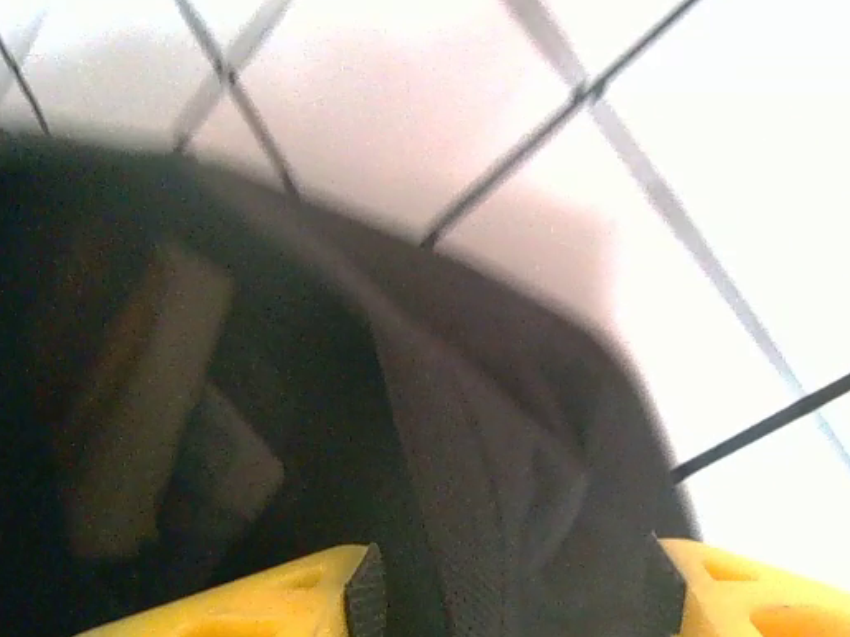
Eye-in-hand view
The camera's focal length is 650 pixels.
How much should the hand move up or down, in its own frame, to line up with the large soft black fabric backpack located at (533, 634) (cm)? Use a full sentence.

For the arm to point straight at the large soft black fabric backpack located at (533, 634), its up/down shift in the gripper's frame is 7.7 cm down.

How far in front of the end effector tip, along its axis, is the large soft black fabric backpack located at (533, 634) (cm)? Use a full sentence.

Measured along the approach axis, the fingertips are short of the large soft black fabric backpack located at (533, 634) by 5.3 cm.

